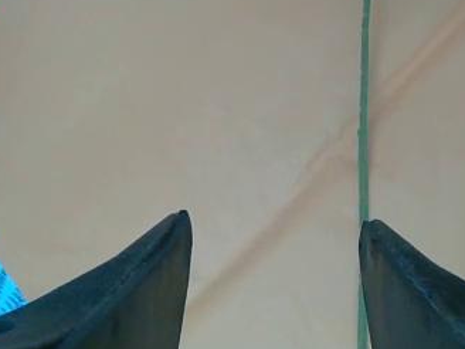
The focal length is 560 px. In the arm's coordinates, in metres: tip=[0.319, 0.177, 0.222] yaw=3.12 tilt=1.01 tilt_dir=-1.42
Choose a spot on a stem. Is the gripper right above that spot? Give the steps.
Stem: at (366, 102)
Where the gripper would land: (365, 226)
Error right in the image ≈ 0.002 m
Error up in the image ≈ 0.078 m
Image right, in the arm's axes = (cos(yaw), sin(yaw)) = (cos(3.12), sin(3.12)) = (-1.000, 0.022)
Image up, in the arm's axes = (-sin(yaw), cos(yaw)) = (-0.022, -1.000)
Move = error right * image right + error up * image up = 0.002 * (-1.000, 0.022) + 0.078 * (-0.022, -1.000) = (-0.004, -0.078) m
Goal = tip + move = (0.319, 0.177) + (-0.004, -0.078) = (0.315, 0.099) m
Distance to move = sqrt((-0.004)^2 + (-0.078)^2) = 0.078 m
Lined up (within 0.02 m)? 0.078 >= 0.02, so no
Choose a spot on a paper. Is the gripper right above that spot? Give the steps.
Paper: at (250, 31)
Where the gripper would land: (365, 226)
Error right in the image ≈ -0.076 m
Error up in the image ≈ 0.131 m
Image right, in the arm's axes = (cos(yaw), sin(yaw)) = (cos(3.12), sin(3.12)) = (-1.000, 0.022)
Image up, in the arm's axes = (-sin(yaw), cos(yaw)) = (-0.022, -1.000)
Move = error right * image right + error up * image up = -0.076 * (-1.000, 0.022) + 0.131 * (-0.022, -1.000) = (0.073, -0.133) m
Goal = tip + move = (0.319, 0.177) + (0.073, -0.133) = (0.392, 0.044) m
Distance to move = sqrt(0.073^2 + (-0.133)^2) = 0.152 m
Lined up (within 0.02 m)? 0.152 >= 0.02, so no
